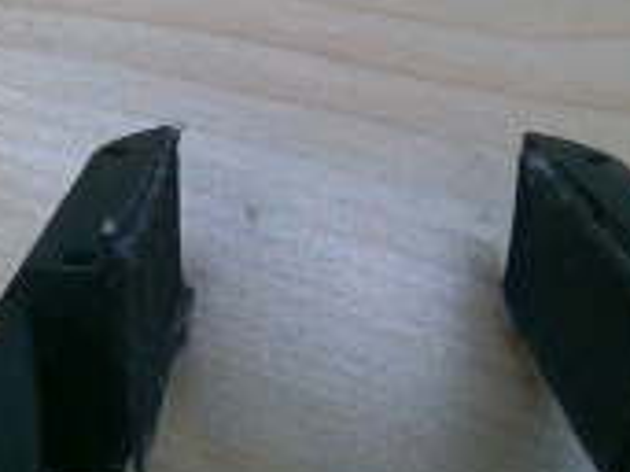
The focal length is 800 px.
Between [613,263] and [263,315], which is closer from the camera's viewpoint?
[613,263]

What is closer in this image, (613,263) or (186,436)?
(613,263)

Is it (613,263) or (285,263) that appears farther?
(285,263)

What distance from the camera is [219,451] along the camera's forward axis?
103mm

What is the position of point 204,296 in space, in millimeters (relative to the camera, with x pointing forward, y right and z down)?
(111, -15, 8)

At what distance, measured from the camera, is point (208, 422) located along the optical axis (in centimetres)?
10.4

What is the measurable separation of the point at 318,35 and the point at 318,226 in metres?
0.04

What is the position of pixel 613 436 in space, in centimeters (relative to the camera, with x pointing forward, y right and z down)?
(7.6, 2.7, 1.8)

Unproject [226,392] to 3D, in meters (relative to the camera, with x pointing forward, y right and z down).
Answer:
(0.106, -0.012, 0.020)

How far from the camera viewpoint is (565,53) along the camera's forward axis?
132 mm

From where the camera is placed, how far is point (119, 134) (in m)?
0.12

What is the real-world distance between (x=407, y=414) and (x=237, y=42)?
0.07 meters

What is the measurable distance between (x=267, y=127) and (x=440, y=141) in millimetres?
27

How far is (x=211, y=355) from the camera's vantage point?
0.353 feet

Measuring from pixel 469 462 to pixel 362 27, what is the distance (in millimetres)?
70

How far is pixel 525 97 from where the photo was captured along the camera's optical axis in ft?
0.42

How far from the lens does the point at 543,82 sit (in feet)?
0.42

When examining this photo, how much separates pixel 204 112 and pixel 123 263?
58mm

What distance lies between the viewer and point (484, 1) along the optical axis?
0.14 m

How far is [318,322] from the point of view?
0.11 metres

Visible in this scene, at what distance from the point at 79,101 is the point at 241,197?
0.03 metres
